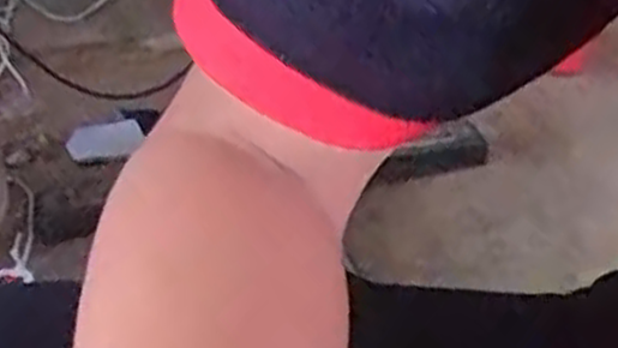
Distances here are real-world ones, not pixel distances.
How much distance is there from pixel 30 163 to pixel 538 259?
70.1 centimetres

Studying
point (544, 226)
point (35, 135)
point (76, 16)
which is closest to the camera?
point (544, 226)

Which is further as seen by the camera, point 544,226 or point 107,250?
point 544,226

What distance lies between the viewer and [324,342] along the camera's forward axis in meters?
0.312

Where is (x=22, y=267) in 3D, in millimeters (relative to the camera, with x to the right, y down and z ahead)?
(-351, 114, 1165)

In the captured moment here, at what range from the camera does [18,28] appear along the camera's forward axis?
5.322 ft

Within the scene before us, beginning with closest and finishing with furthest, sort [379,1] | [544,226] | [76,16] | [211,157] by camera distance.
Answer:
[379,1], [211,157], [544,226], [76,16]

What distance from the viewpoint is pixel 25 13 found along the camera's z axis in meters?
1.641

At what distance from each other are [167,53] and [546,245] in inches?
27.76

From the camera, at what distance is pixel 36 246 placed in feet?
3.839

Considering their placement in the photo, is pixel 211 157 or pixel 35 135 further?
pixel 35 135

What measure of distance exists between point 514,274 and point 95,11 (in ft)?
3.062

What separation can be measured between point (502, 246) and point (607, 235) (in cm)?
14.1

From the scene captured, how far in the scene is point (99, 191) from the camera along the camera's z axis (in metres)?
1.234

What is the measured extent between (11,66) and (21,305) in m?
1.276

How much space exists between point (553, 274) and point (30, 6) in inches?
39.28

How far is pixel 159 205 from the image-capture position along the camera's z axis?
0.974 ft

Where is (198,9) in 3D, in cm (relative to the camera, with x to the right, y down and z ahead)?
(-3.4, -5.1, 29.6)

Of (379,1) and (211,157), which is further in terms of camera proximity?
(211,157)

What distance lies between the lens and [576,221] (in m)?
1.236

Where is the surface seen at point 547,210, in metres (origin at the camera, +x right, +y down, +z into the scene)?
(0.297, 0.045, 1.226)

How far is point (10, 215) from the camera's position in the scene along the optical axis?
124.2cm

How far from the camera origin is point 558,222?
4.039 ft
